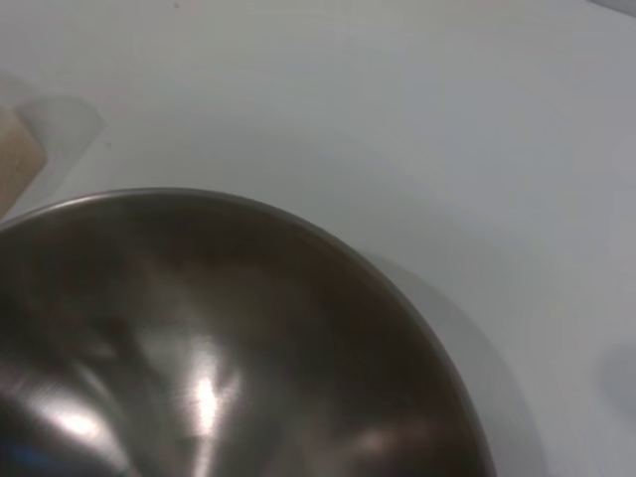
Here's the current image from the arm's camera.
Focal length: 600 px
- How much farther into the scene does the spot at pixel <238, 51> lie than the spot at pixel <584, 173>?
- 5.6 centimetres
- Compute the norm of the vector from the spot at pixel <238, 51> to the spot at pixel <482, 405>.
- 23.6 centimetres
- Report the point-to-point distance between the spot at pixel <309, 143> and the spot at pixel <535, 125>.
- 11.7 centimetres
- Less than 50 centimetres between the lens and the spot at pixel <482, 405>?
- yes
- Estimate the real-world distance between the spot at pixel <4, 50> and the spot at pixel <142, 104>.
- 10.5 centimetres
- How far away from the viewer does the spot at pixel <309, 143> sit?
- 31.9 centimetres
